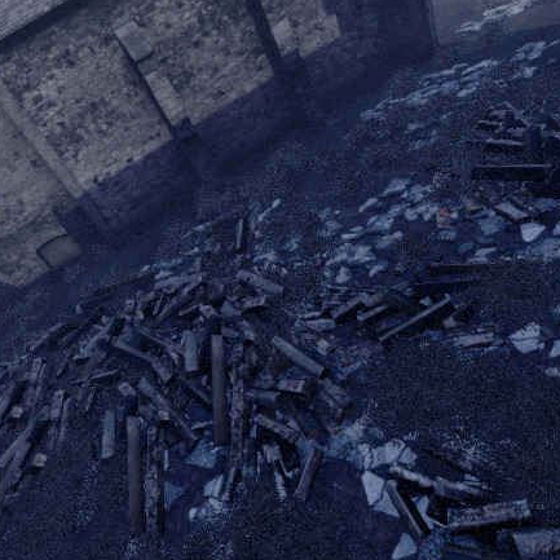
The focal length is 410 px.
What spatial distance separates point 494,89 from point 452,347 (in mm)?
8664

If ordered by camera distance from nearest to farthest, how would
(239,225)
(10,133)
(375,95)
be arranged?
(239,225), (10,133), (375,95)

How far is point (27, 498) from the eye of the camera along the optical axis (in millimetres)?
6250

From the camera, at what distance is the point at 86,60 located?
510 inches

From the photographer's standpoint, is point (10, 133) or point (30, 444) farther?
point (10, 133)

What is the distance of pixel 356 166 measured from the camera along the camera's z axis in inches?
420

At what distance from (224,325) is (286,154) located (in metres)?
8.51

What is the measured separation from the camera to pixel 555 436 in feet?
13.2

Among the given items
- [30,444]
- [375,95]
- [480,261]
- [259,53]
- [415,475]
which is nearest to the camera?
[415,475]

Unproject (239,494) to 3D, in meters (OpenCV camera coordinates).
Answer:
(-0.52, 2.74, 5.09)

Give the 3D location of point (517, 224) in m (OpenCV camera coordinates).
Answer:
(3.79, -0.87, 6.98)

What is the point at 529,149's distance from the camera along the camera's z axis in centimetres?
759

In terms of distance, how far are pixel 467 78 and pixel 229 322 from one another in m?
10.7

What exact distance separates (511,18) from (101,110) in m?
14.6

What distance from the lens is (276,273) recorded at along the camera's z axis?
831 centimetres

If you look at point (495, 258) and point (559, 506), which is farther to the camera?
point (495, 258)

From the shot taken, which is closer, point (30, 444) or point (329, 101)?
point (30, 444)

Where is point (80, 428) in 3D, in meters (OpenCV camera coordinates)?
(-3.50, 2.62, 6.89)

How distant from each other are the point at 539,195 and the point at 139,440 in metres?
7.44

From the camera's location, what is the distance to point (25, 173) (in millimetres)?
13925

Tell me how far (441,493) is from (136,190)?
45.6 ft

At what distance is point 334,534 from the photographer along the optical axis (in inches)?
171

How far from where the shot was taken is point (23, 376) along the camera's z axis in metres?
8.79
